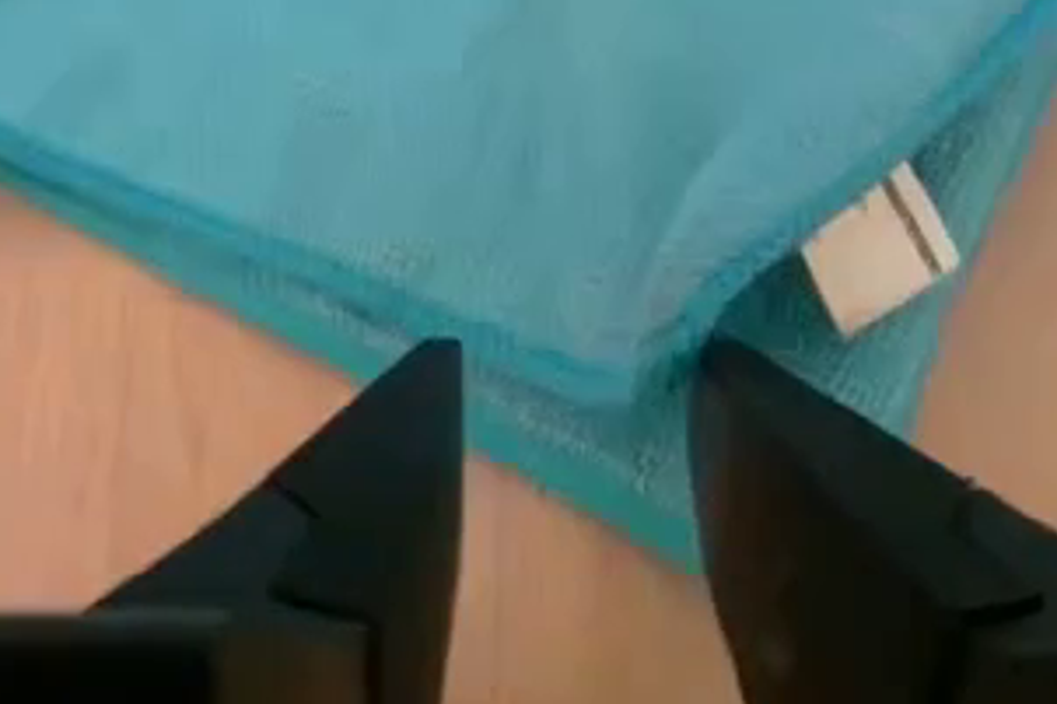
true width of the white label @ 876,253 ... 0.7 inches
